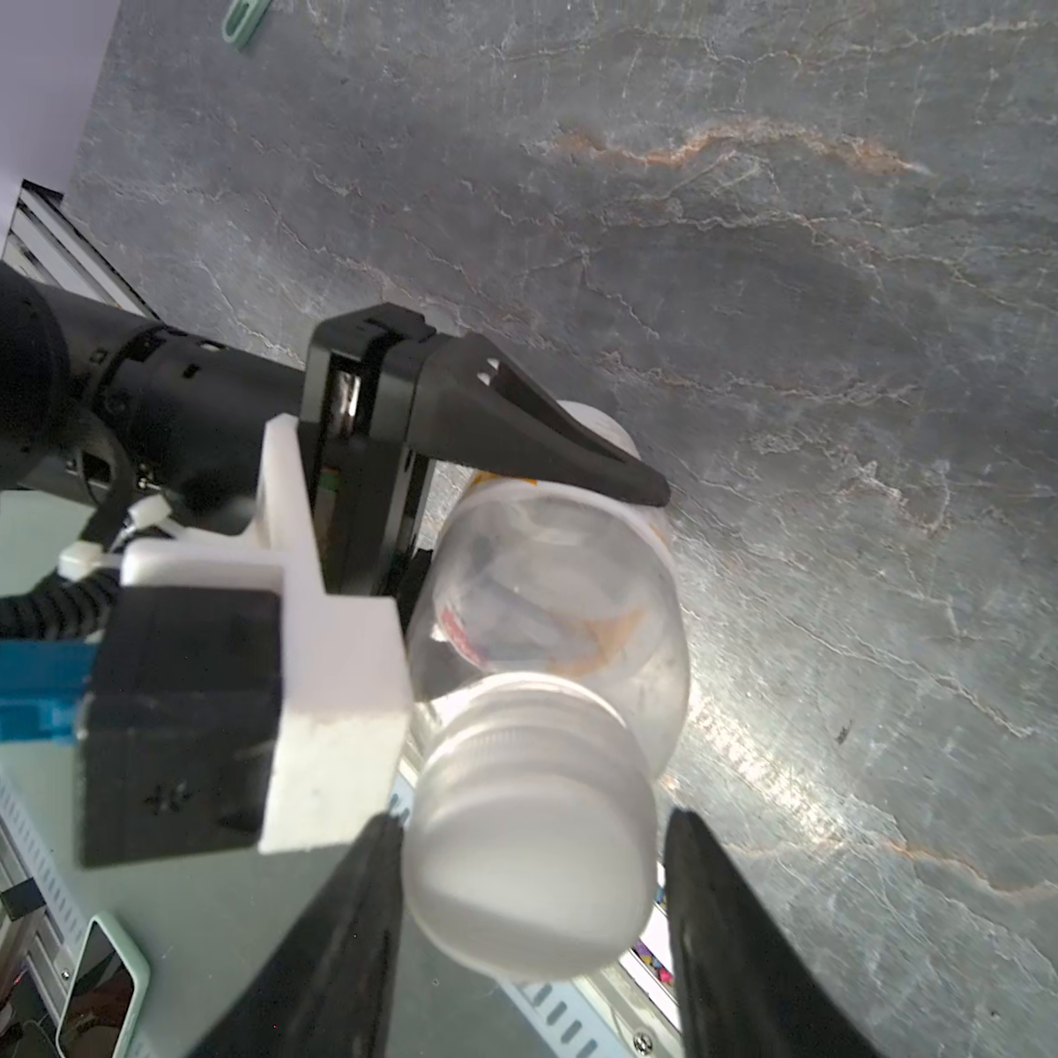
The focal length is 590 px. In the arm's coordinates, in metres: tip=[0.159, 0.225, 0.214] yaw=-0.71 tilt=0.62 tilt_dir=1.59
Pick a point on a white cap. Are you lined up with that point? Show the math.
White cap: pixel (527, 853)
Spot straight below the gripper: (532, 852)
Offset right in the picture ≈ 0.002 m
Offset up in the picture ≈ 0.005 m
Picture right, in the arm's axes = (cos(yaw), sin(yaw)) = (cos(-0.71), sin(-0.71)) = (0.758, -0.652)
Picture up, in the arm's axes = (-sin(yaw), cos(yaw)) = (0.652, 0.758)
Move = offset right * picture right + offset up * picture up = 0.002 * (0.758, -0.652) + 0.005 * (0.652, 0.758) = (0.005, 0.002) m
Goal = tip + move = (0.159, 0.225) + (0.005, 0.002) = (0.164, 0.227) m
Distance to move = sqrt(0.005^2 + 0.002^2) = 0.005 m
Lined up (within 0.02 m)? 0.005 < 0.02, so yes
